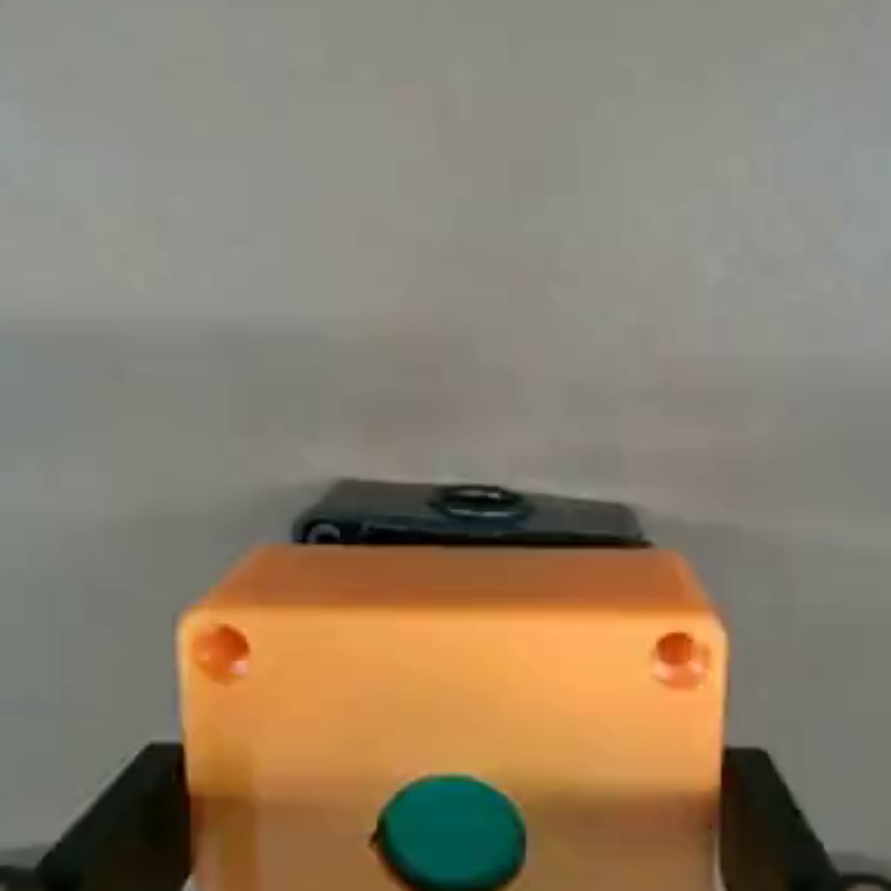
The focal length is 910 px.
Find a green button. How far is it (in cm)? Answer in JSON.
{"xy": [454, 836], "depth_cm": 12.9}
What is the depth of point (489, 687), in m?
0.13
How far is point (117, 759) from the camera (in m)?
0.21
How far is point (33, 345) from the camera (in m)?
0.20
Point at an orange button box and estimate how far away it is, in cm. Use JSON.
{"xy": [450, 643], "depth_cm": 12.6}
